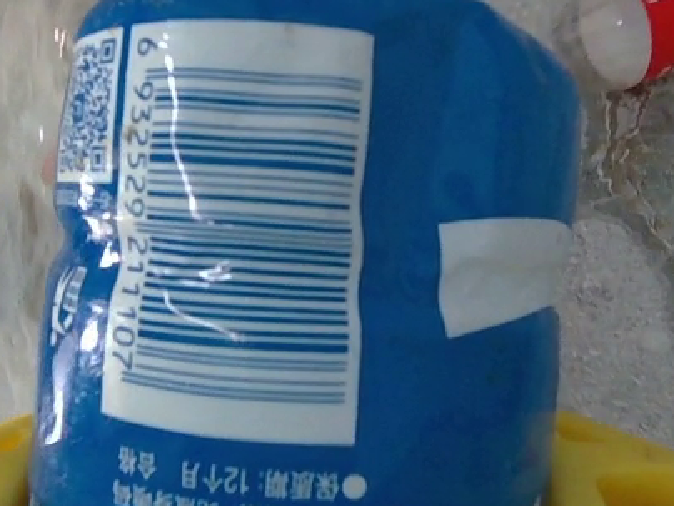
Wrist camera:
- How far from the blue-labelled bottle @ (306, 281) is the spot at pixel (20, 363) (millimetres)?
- They're about 301 mm apart.
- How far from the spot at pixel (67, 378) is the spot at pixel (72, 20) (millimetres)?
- They're about 453 mm apart.
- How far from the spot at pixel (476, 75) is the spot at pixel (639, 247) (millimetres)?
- They're about 289 mm apart.
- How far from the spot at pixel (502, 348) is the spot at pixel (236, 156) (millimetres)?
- They're about 31 mm apart.
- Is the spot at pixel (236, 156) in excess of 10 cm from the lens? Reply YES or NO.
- NO
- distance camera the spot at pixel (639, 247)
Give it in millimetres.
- I'd say 321 mm.
